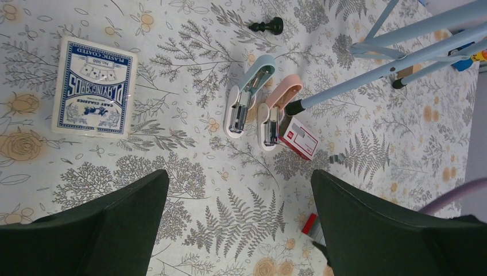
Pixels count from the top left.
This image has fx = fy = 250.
to reach the blue playing-card box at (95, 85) do the jaws go right?
A. Yes
B. No
B.
Ignoring left-right and up-down, how far ahead of the fingers along the gripper's pointing direction is the blue playing-card box?
A. 16.4 centimeters
B. 11.0 centimeters
C. 24.3 centimeters
B.
How far to the left or right of where the gripper is pointing is the black chess pawn?
A. 4.3 centimeters to the left
B. 4.3 centimeters to the right
B.
What depth would a depth sensor at the camera report for the black chess pawn?
A. 73.1 centimeters
B. 34.0 centimeters
B.
